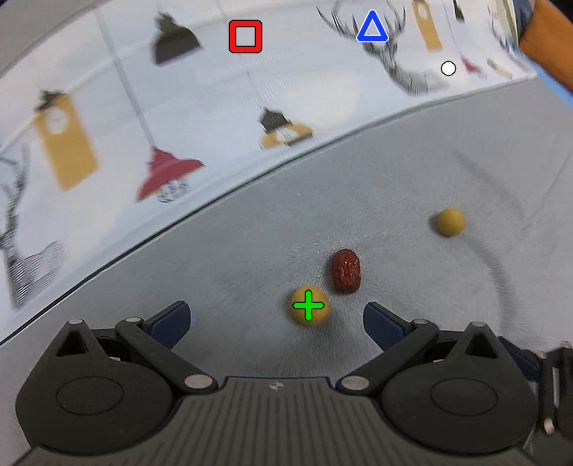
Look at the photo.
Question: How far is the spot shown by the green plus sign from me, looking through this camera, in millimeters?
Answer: 170

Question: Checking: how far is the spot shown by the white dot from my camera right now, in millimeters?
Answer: 352

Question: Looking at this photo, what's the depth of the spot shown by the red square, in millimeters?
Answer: 253

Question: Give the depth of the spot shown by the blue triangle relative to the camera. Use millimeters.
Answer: 296

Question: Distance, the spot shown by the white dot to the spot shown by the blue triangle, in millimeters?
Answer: 187

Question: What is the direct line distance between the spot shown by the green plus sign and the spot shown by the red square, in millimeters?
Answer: 308

